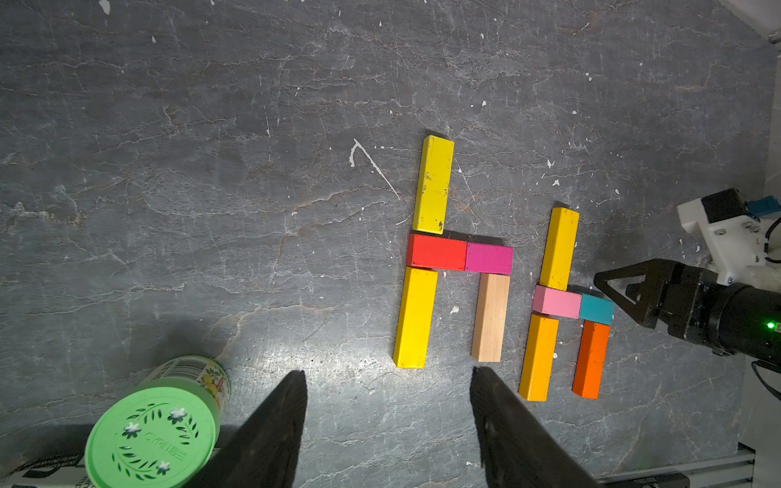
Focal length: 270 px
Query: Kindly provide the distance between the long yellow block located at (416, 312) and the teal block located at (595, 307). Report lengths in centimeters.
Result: 24.5 cm
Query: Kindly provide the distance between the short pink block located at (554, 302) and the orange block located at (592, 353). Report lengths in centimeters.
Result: 9.2 cm
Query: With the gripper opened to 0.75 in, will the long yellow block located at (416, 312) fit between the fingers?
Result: Nope
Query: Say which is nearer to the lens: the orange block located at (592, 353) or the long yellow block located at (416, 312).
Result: The long yellow block
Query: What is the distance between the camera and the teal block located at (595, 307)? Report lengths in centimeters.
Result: 34.3 cm
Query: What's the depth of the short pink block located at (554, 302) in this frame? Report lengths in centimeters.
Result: 32.1 cm
